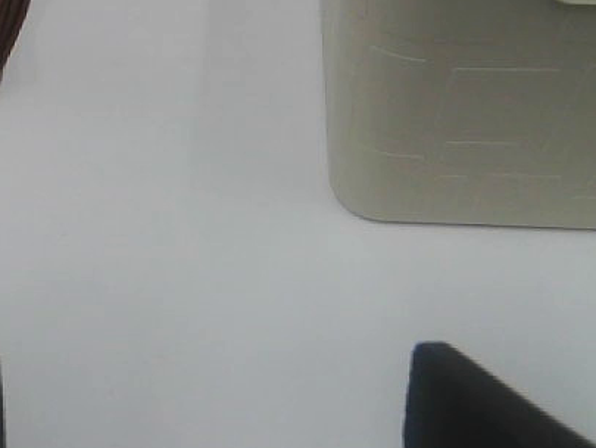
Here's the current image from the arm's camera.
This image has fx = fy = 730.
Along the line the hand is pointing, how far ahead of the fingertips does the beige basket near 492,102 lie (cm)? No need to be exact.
24 cm more.
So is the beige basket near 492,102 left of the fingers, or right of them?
right
